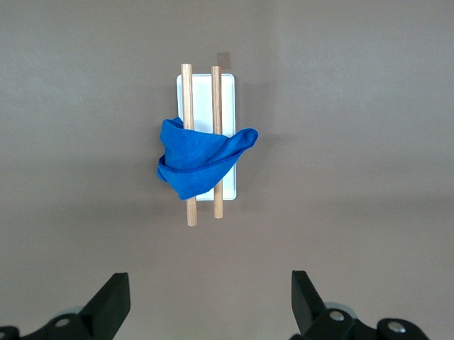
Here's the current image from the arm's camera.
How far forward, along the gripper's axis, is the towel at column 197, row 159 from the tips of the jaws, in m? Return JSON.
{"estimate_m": 0.245}
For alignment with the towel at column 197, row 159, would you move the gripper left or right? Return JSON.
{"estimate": "left"}
